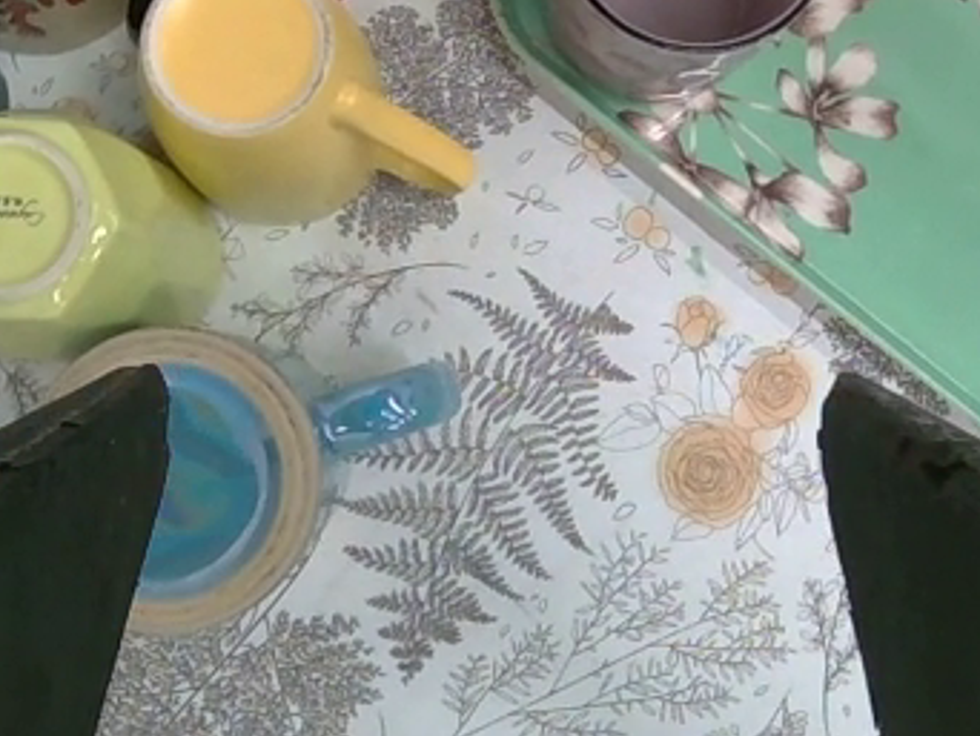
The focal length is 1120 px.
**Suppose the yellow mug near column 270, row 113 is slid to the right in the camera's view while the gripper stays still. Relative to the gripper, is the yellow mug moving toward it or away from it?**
toward it

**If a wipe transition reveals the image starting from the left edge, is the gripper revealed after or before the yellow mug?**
after

